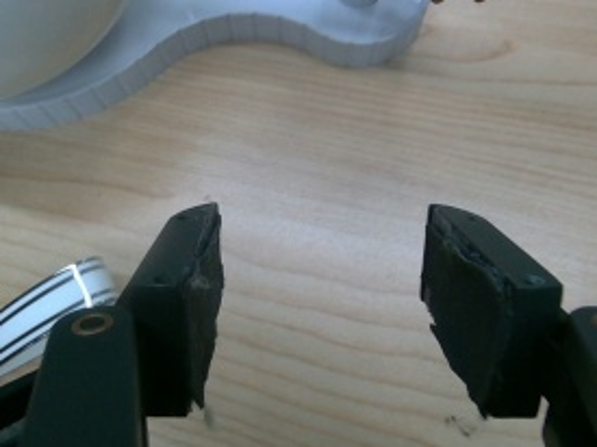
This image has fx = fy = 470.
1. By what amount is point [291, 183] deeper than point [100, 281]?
2.4 cm
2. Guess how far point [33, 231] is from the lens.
17.7 cm
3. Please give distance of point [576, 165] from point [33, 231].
21.0 cm
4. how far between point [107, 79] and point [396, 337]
14.4 cm
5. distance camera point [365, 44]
18.2 cm
